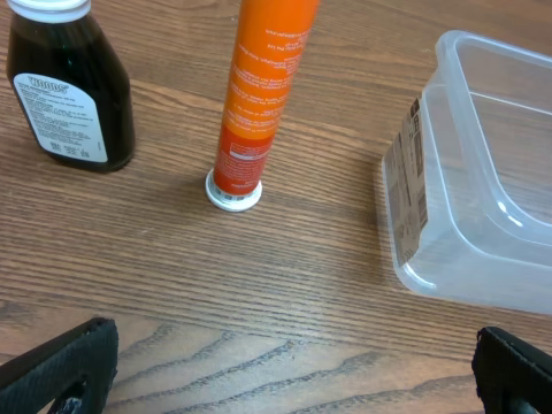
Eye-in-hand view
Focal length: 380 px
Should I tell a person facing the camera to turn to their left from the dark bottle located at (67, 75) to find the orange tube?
yes
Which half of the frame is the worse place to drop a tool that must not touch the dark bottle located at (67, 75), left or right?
left
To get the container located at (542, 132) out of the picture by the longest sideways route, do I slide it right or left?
left
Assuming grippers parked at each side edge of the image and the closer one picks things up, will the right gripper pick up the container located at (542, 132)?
yes
